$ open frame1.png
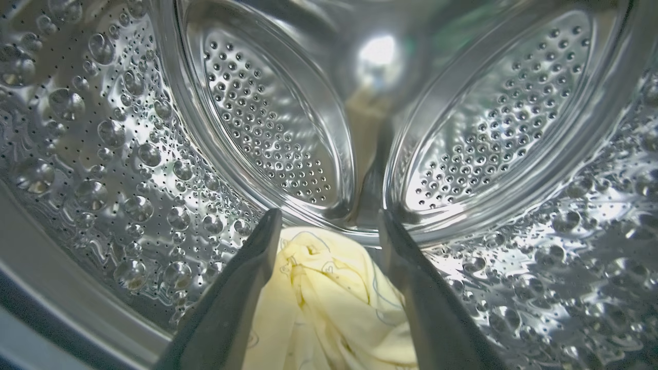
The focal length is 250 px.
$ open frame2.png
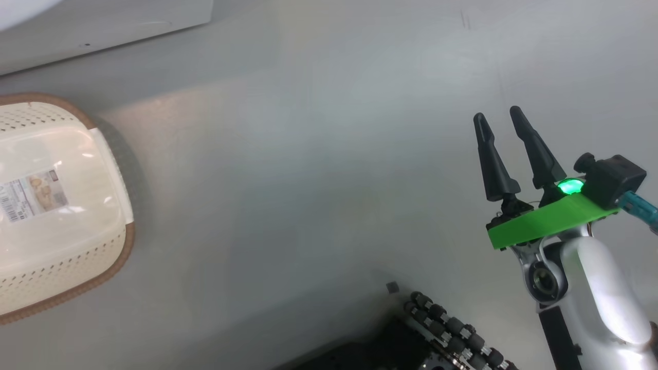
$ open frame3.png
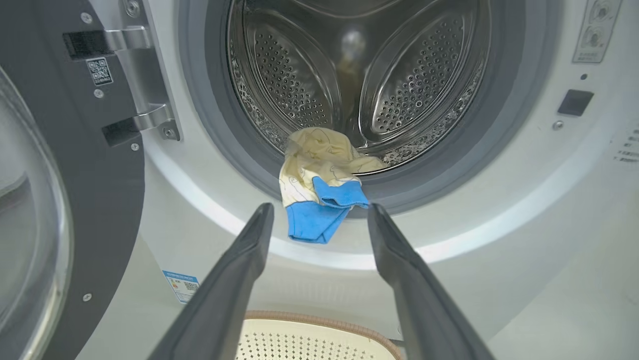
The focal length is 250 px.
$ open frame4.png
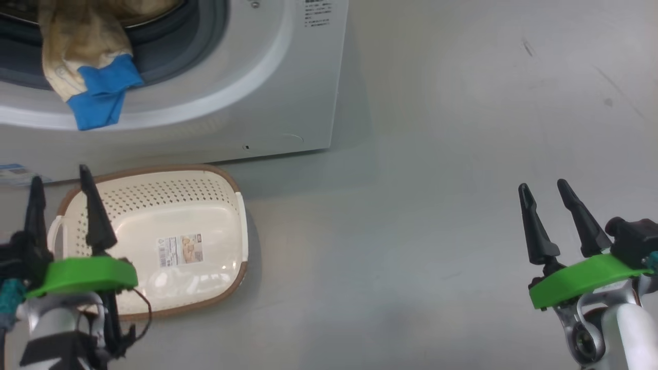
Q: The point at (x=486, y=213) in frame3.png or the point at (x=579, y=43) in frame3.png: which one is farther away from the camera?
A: point at (x=486, y=213) in frame3.png
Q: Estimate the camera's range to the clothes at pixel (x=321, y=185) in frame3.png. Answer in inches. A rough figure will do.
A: 11
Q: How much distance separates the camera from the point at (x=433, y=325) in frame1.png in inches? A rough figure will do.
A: 2
